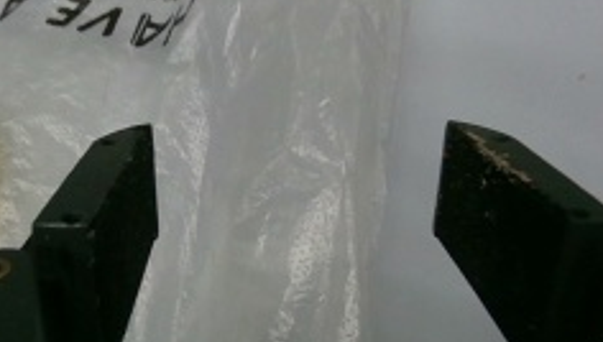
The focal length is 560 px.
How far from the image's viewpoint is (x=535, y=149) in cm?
16.7

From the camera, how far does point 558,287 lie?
0.250 feet

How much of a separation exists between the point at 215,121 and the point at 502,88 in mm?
90

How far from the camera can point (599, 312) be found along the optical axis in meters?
0.08

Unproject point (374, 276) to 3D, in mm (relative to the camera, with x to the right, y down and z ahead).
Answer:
(18, 27, 144)

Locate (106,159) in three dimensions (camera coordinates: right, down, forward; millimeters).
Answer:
(-31, -2, 86)

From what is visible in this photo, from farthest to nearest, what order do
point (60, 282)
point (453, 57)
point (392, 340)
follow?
point (453, 57)
point (392, 340)
point (60, 282)

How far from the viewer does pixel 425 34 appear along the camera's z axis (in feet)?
0.62

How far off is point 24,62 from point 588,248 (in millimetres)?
164

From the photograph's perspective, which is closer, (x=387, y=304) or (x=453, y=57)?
(x=387, y=304)

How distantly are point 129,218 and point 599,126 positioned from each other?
14.6 cm

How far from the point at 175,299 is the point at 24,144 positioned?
0.222 ft

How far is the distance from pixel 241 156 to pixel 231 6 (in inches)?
2.08

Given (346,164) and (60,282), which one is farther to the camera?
(346,164)

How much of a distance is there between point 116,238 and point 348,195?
0.283 ft

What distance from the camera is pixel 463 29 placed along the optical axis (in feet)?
0.63

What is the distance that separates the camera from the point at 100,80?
16.8cm

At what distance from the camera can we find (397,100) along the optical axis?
17.4 centimetres

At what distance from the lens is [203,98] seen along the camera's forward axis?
0.541 feet

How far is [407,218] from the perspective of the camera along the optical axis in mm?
154

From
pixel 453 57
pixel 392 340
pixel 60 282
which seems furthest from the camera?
pixel 453 57

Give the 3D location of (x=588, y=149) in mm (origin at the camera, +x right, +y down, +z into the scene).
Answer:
(82, -7, 168)
